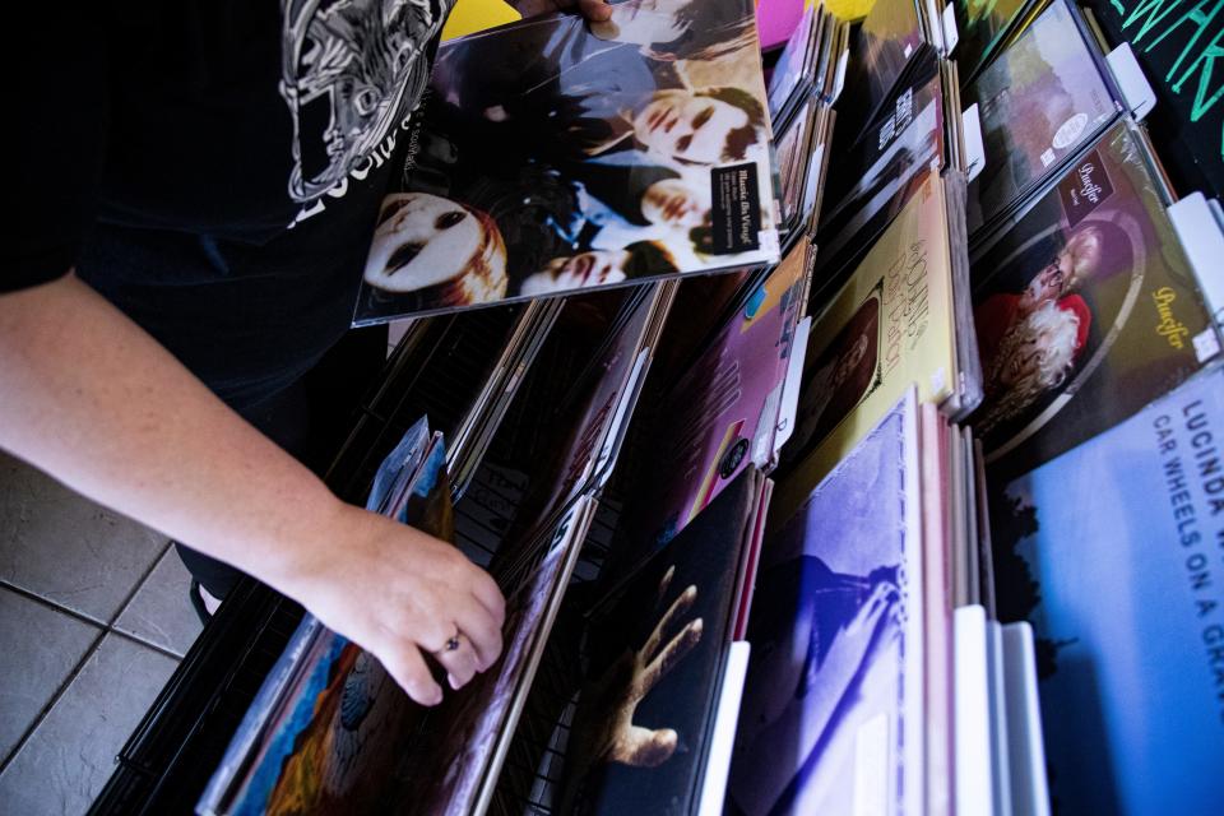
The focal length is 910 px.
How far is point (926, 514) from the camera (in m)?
0.53
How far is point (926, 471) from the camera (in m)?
0.55
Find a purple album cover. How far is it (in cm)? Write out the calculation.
Pixel: (726, 404)
Opposite edges: (652, 545), (805, 244)
Size in the image = sqrt((805 - 652)^2 + (545 - 244)^2) = 338 px
Real size: about 28.9 cm
Depth = focal length * real size / size in the image = 910 * 28.9 / 338 = 77.8 cm
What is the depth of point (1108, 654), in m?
0.52
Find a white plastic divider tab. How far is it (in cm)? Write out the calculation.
Pixel: (973, 143)
Opposite edges: (973, 103), (973, 179)
Size in the image = 179 - 103 = 76 px
Real size: about 6.4 cm
Depth = focal length * real size / size in the image = 910 * 6.4 / 76 = 76.6 cm
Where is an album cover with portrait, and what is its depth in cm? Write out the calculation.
Pixel: (877, 343)
Opposite edges: (786, 517), (946, 182)
Size in the image = sqrt((946 - 786)^2 + (517 - 182)^2) = 371 px
Real size: about 28.8 cm
Depth = focal length * real size / size in the image = 910 * 28.8 / 371 = 70.6 cm
